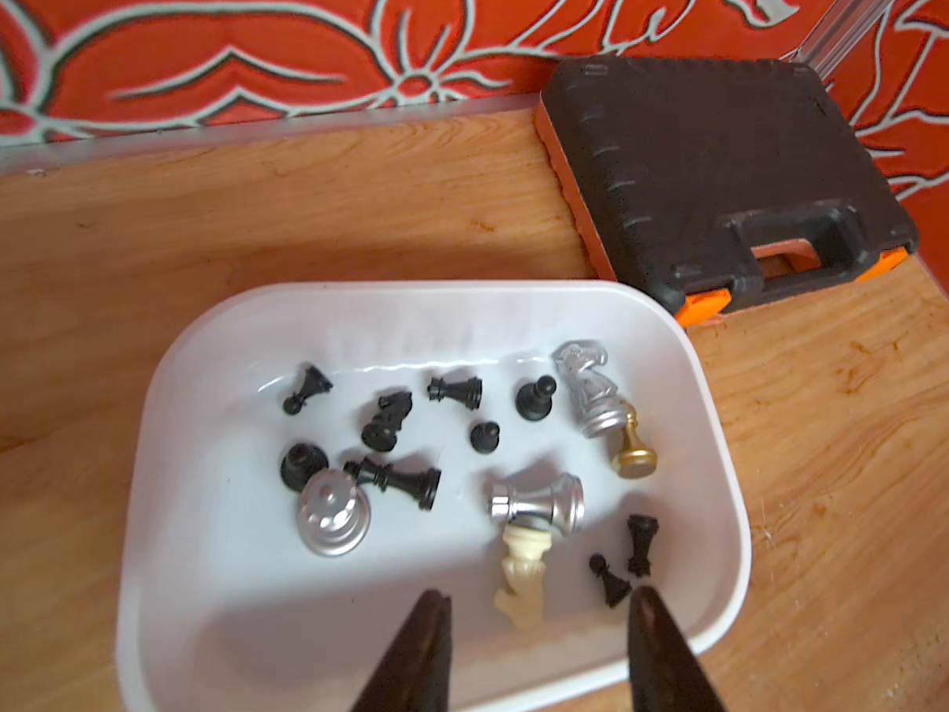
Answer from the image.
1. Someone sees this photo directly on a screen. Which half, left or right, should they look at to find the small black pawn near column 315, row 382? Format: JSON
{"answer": "left"}
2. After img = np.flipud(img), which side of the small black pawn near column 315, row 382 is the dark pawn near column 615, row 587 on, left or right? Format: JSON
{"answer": "right"}
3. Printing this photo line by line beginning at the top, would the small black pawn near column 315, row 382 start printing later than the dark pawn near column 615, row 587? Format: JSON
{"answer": "no"}
